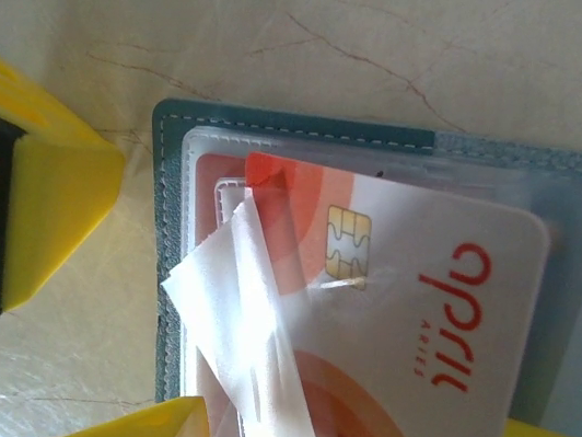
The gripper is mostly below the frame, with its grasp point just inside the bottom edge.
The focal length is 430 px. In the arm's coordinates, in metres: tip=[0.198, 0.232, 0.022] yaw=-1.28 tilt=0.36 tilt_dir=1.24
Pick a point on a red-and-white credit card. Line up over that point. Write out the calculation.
Red-and-white credit card: at (423, 354)
Going straight down, the gripper lands at: (304, 417)
Gap right in the picture ≈ 0.023 m
Gap up in the picture ≈ 0.030 m
Picture right, in the arm's axes = (cos(yaw), sin(yaw)) = (cos(-1.28), sin(-1.28)) = (0.287, -0.958)
Picture up, in the arm's axes = (-sin(yaw), cos(yaw)) = (0.958, 0.287)
Move = gap right × picture right + gap up × picture up = 0.023 × (0.287, -0.958) + 0.030 × (0.958, 0.287) = (0.035, -0.013) m
New position = tip + move = (0.198, 0.232) + (0.035, -0.013) = (0.233, 0.219) m
Distance to move = √(0.035² + (-0.013)²) = 0.037 m
Lined up to begin with (within 0.02 m)? 0.037 ≥ 0.02, so no
